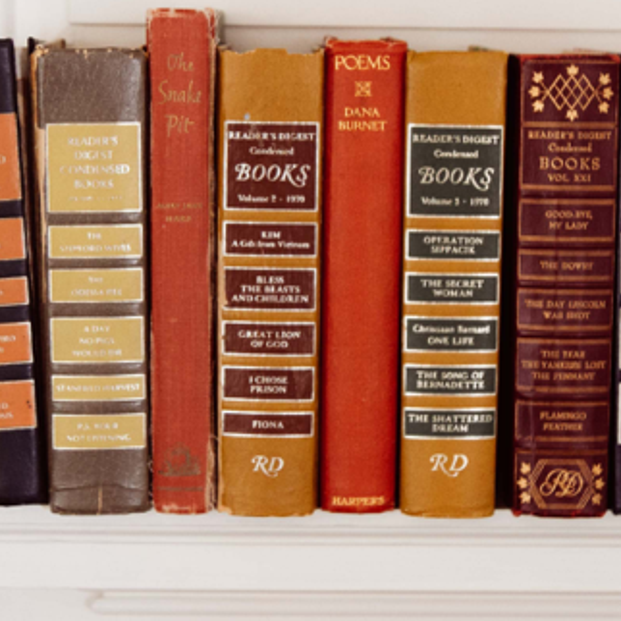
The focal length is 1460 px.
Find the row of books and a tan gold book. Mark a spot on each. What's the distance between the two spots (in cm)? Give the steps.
Row of books: at (398, 280), depth ≈ 60.9 cm
Tan gold book: at (450, 282), depth ≈ 60.2 cm
Offset in the image plane ≈ 2.1 cm
Depth offset = 60.9 - 60.2 = 0.7 cm
Total distance = sqrt(offset in the image plane^2 + depth offset^2) = sqrt(2.1^2 + 0.7^2) = 2.2 cm
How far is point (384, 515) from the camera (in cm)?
61.8
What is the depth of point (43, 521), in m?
0.616
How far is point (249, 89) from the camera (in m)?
0.600
